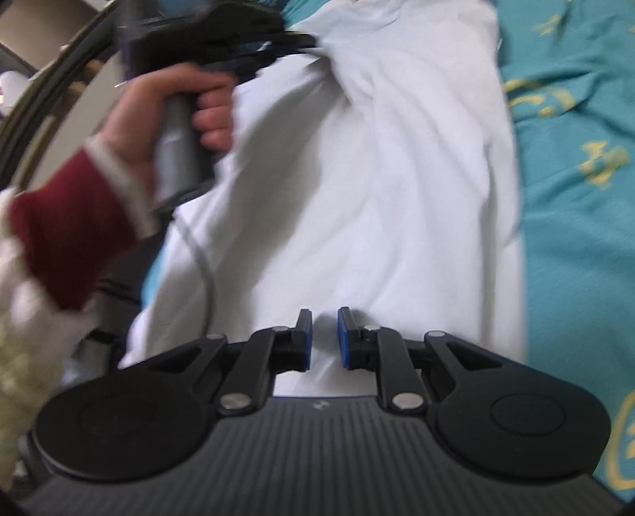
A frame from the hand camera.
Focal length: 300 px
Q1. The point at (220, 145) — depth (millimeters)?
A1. 196mm

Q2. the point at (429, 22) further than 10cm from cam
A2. yes

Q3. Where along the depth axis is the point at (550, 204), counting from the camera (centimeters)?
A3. 13.9cm

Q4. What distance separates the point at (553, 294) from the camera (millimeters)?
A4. 124mm

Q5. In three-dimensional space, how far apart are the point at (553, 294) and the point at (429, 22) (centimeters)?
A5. 28.2cm

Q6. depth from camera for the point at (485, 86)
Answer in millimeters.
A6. 165mm

